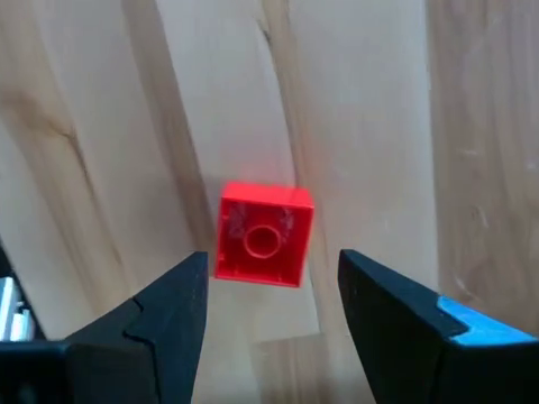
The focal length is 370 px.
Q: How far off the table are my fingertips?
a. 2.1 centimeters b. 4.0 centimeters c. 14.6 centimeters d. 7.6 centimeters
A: b.
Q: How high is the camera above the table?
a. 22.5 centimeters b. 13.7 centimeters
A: b.
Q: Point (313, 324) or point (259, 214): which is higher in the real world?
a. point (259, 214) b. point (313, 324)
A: a.
